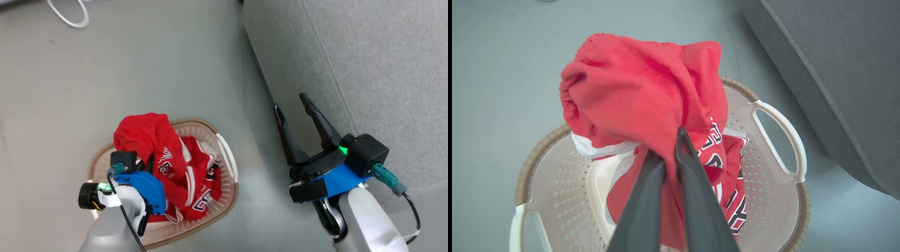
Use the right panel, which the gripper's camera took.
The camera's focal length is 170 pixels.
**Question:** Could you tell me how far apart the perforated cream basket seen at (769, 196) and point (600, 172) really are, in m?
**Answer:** About 0.272 metres.

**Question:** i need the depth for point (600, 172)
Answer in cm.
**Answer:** Approximately 29.4 centimetres.

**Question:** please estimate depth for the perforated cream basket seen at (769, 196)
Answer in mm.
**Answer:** 244 millimetres, roughly.

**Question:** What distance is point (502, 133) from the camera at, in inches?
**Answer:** Maybe 11.9 inches.

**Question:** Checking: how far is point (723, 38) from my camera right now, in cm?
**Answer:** Around 44.0 centimetres.

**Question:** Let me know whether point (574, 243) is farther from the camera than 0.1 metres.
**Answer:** yes

